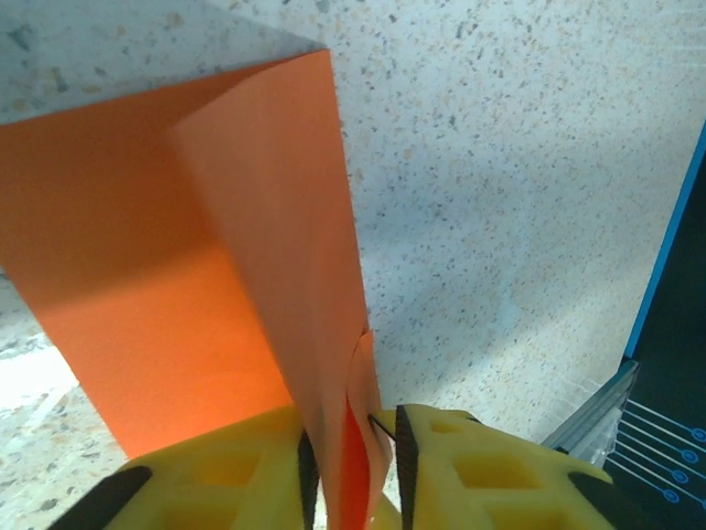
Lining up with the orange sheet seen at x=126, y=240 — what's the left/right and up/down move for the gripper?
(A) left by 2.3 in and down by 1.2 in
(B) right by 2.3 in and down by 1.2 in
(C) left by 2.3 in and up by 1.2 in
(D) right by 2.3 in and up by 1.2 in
(C) left by 2.3 in and up by 1.2 in
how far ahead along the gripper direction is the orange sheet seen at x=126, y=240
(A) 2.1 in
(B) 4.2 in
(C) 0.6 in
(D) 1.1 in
(D) 1.1 in
